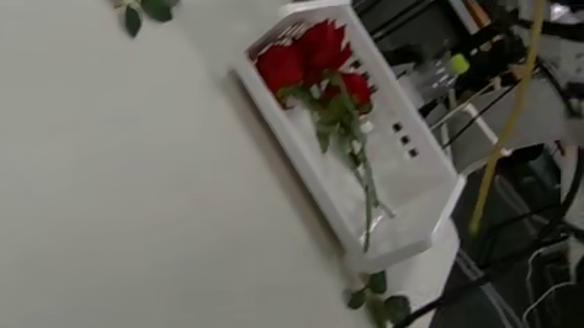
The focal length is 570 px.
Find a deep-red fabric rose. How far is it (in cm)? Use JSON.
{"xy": [321, 48], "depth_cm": 80.7}
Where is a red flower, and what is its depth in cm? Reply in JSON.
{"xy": [278, 67], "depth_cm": 78.4}
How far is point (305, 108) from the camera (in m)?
0.889
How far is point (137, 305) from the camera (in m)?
0.508
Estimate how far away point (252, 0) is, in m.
0.978
